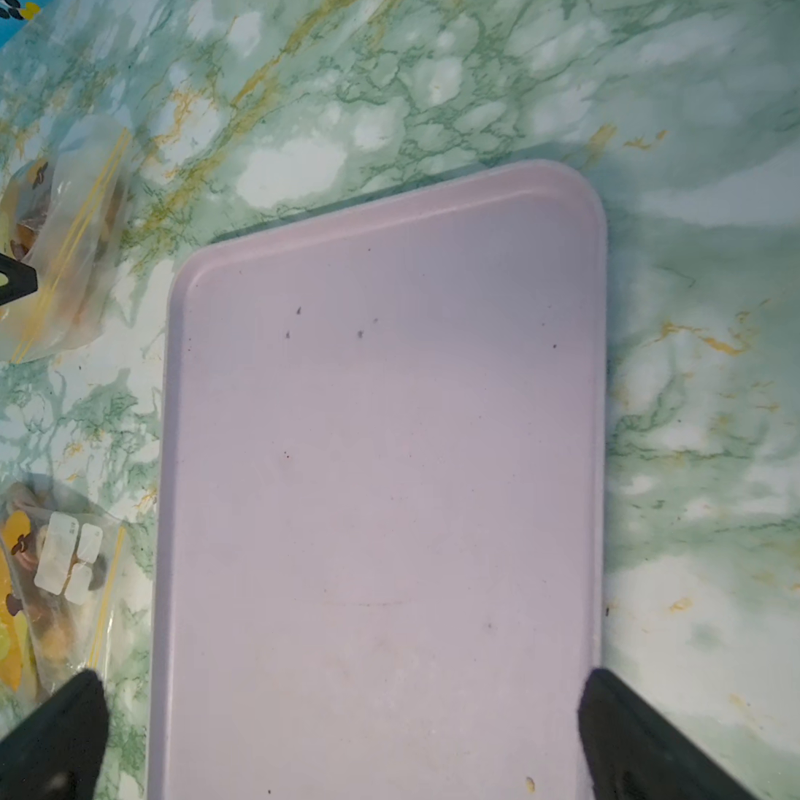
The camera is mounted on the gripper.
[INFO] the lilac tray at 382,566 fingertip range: 15 cm
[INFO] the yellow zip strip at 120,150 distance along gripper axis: 38 cm
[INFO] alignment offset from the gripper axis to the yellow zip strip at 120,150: 17 cm to the left; 9 cm up
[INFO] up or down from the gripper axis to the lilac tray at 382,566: down
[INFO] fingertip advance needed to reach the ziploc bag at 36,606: 22 cm
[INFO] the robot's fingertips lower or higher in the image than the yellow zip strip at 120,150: lower
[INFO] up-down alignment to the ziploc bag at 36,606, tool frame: 21 cm down
